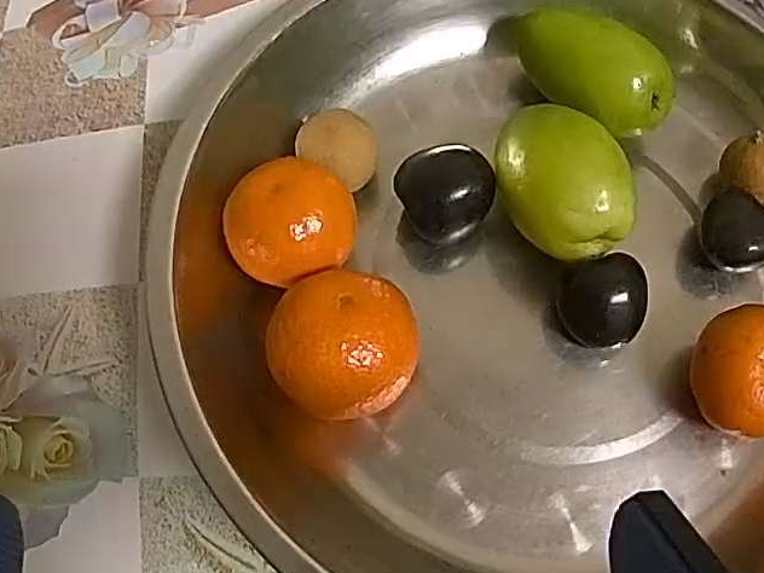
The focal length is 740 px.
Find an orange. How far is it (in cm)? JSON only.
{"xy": [345, 346], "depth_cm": 18.3}
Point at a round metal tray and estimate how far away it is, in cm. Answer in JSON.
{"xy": [451, 520], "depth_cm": 19.5}
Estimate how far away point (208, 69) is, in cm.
26.2
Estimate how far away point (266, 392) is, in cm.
20.2
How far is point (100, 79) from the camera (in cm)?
26.6
